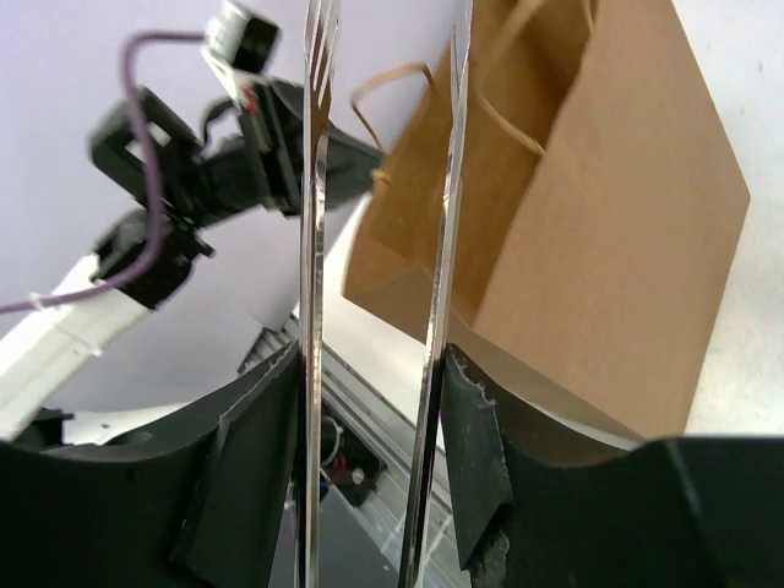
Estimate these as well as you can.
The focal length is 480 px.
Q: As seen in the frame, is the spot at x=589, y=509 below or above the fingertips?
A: Below
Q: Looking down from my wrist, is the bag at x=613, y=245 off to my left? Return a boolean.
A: False
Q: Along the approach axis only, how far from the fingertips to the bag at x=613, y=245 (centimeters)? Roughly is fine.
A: 12 centimeters
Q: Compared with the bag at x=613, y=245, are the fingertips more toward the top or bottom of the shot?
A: Bottom
